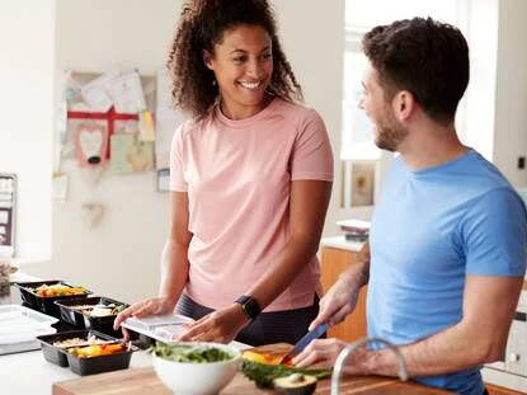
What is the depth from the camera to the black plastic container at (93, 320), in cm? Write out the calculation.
Opposite edges: (56, 302), (116, 315)
Real span across the line of sight ≈ 16.3 cm
Span in pixels = √((116 - 56)² + (315 - 302)²) = 61 px
Focal length ≈ 900 px
Distance from the camera = focal length × real span / span in pixels = 900 × 16.3 / 61 = 240.5 cm
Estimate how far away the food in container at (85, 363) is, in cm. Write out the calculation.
Opposite edges: (42, 351), (133, 351)
Real span across the line of sight ≈ 20.4 cm
Span in pixels = 133 - 42 = 91 px
Distance from the camera = focal length × real span / span in pixels = 900 × 20.4 / 91 = 201.8 cm
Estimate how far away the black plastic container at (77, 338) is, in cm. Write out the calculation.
Opposite edges: (42, 353), (116, 338)
Real span across the line of sight ≈ 17.6 cm
Span in pixels = √((116 - 42)² + (353 - 338)²) = 76 px
Distance from the camera = focal length × real span / span in pixels = 900 × 17.6 / 76 = 208.4 cm
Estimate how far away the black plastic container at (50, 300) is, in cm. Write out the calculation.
Opposite edges: (16, 283), (92, 292)
Real span across the line of sight ≈ 21.6 cm
Span in pixels = √((92 - 16)² + (292 - 283)²) = 77 px
Distance from the camera = focal length × real span / span in pixels = 900 × 21.6 / 77 = 252.5 cm
